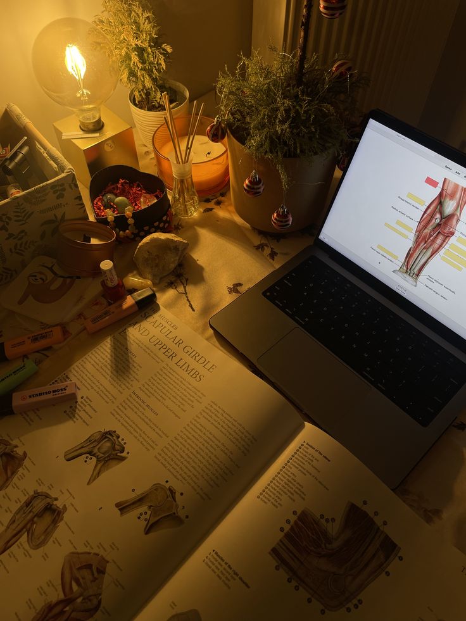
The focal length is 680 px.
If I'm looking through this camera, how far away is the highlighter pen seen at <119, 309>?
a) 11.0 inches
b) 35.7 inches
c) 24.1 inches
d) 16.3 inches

b

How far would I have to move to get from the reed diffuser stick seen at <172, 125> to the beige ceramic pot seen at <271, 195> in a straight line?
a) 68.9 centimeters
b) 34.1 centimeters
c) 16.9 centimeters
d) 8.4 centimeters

c

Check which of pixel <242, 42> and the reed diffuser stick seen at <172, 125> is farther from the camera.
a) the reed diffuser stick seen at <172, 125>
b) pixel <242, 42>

b

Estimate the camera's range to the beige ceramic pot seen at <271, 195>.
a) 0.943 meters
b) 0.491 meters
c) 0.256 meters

a

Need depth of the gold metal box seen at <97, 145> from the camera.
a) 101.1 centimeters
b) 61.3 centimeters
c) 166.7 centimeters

a

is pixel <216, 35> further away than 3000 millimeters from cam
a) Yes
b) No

b

